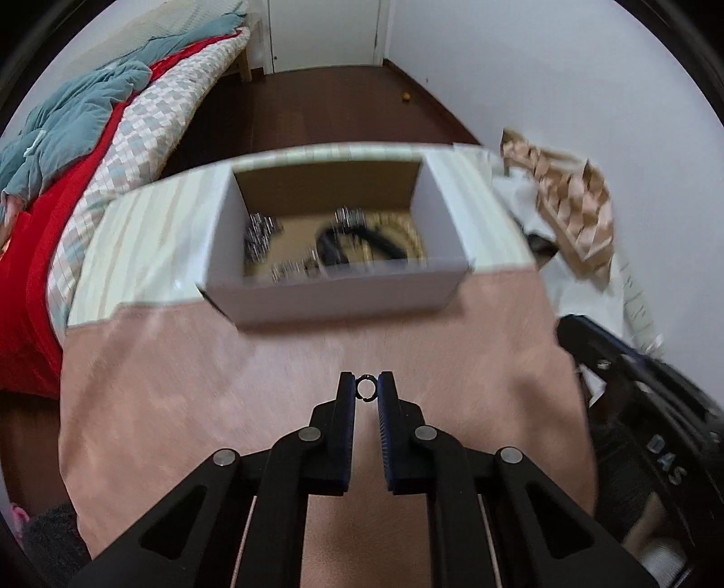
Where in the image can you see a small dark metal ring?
[364,388]

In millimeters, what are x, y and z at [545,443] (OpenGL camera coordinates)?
(165, -125, -190)

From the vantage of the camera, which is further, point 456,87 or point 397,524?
point 456,87

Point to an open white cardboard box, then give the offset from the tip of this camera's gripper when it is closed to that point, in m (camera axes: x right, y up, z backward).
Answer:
[335,298], offset (-0.020, 0.041, -0.062)

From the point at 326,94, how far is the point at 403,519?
1.823 metres

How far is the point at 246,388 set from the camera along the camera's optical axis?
197 millimetres

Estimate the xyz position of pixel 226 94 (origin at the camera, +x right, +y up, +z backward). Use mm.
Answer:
(-947, 1470, -1318)

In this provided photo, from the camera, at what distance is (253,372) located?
203 mm

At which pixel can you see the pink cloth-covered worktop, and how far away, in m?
(181, 384), 0.191 m

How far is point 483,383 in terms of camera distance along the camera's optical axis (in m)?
0.212

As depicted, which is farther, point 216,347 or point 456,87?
point 456,87

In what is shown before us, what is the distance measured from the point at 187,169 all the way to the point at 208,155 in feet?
0.385

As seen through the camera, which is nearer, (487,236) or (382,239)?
(382,239)

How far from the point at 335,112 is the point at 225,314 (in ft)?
4.618

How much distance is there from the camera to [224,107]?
1211 mm

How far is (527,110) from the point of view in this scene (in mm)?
670

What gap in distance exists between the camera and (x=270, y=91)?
1307 millimetres

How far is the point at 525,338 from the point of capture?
0.762ft

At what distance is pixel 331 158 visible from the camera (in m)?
0.216

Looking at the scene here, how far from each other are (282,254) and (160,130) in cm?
48.5
